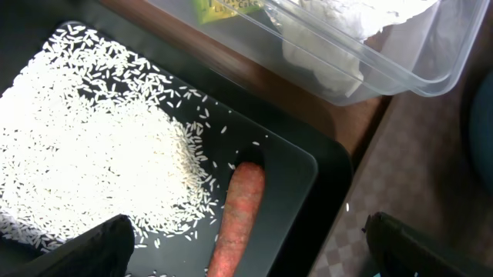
[INFO] left or right the shallow black rectangular tray at (296, 173): right
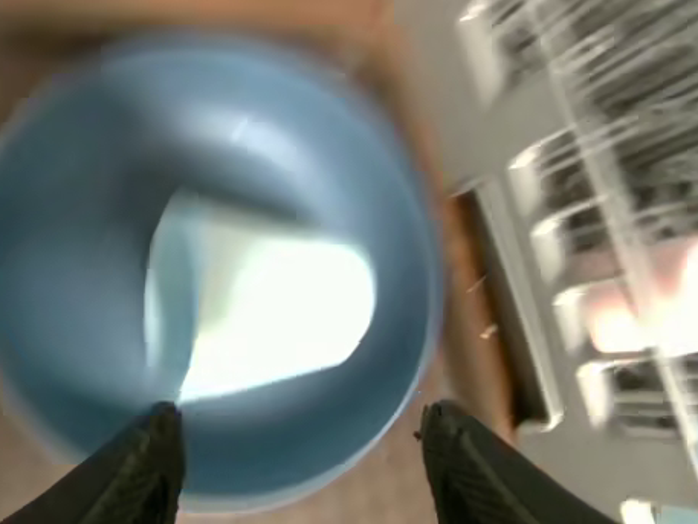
[INFO] left or right the plate at (69, 266): left
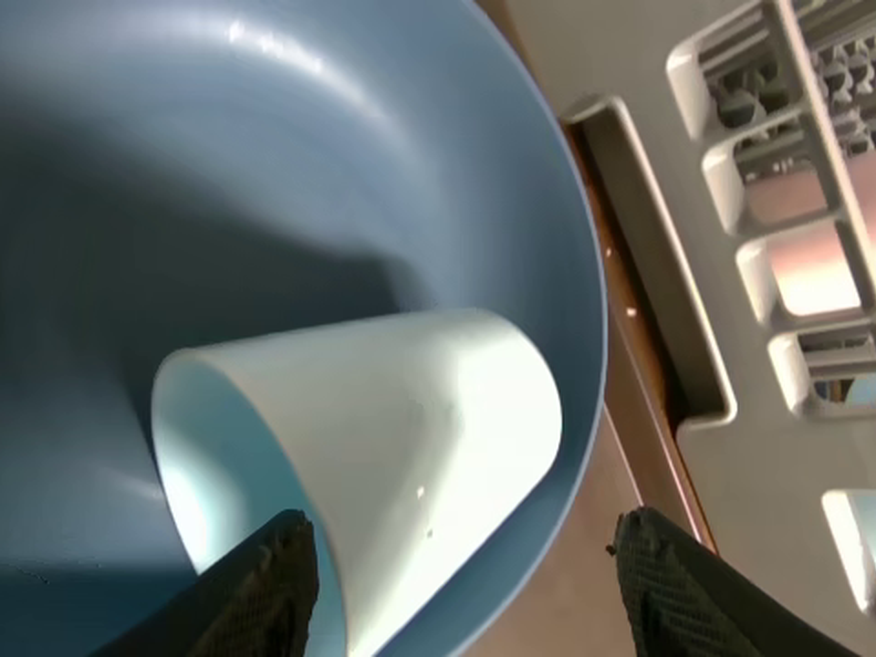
[INFO] left or right the light-blue cup at (404, 438): left
